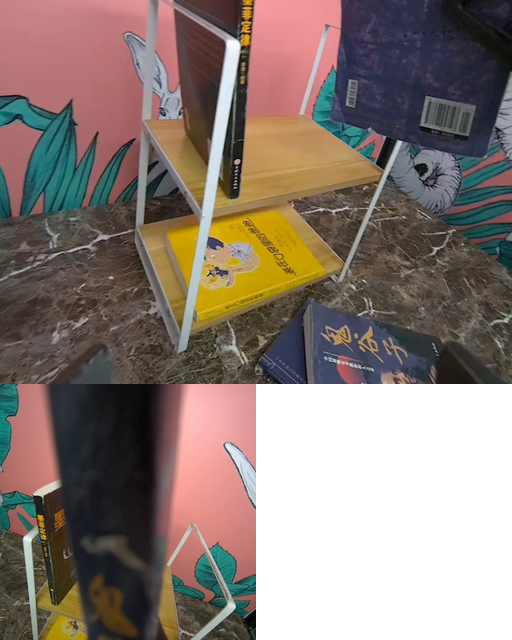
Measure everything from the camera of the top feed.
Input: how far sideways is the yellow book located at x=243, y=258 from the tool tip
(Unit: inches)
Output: left 1.5 in
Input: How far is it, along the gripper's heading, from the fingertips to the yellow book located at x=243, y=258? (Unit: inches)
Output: 13.1 in
